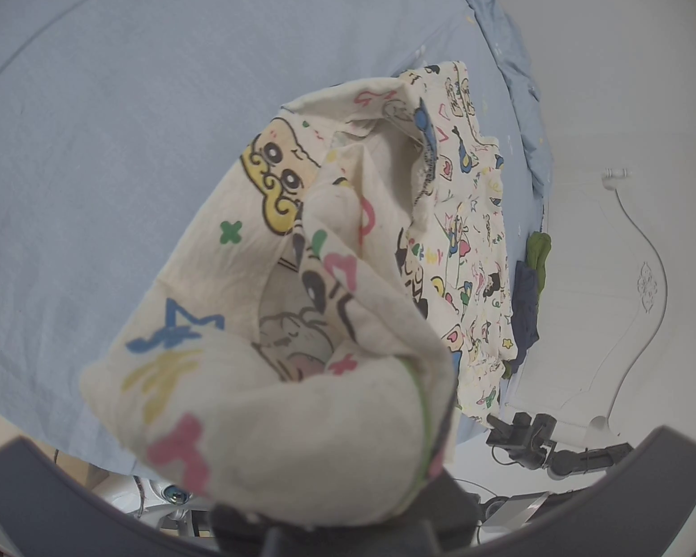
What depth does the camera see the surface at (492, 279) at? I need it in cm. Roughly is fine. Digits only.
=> 35
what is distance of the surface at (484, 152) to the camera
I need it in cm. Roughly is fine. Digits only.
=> 24
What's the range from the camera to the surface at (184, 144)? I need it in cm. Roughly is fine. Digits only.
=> 7
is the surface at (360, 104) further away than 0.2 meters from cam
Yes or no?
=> No.
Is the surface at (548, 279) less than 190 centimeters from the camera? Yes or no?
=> Yes.
